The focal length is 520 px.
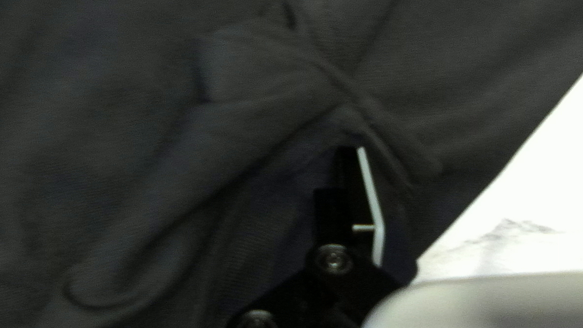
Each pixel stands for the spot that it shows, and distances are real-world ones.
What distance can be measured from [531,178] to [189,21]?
0.161 meters

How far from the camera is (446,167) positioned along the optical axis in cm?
17.8

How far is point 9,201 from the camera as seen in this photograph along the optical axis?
0.137 meters

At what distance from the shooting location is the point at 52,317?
14.6 centimetres

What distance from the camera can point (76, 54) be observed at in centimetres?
12.7

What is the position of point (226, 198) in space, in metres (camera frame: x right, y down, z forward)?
(-0.019, 0.010, 0.152)

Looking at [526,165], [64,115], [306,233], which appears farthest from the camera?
[526,165]

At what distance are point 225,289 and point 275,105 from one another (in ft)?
0.218

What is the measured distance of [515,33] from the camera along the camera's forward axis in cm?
16.9

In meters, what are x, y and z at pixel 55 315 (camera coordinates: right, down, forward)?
(-0.066, 0.042, 0.146)

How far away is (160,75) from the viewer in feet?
0.442

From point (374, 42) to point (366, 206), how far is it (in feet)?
0.207

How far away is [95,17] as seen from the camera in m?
0.124

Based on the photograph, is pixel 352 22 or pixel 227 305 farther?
pixel 227 305

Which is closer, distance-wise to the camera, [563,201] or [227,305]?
[227,305]

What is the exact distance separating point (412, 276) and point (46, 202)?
0.118m

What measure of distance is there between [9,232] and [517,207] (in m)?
0.194

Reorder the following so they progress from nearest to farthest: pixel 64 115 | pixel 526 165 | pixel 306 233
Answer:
1. pixel 64 115
2. pixel 306 233
3. pixel 526 165

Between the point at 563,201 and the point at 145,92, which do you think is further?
the point at 563,201

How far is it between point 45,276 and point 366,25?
0.379 ft

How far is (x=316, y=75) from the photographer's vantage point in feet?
0.452

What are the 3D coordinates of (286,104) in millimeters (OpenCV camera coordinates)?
(-1, -15, 134)

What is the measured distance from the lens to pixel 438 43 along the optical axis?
0.535ft
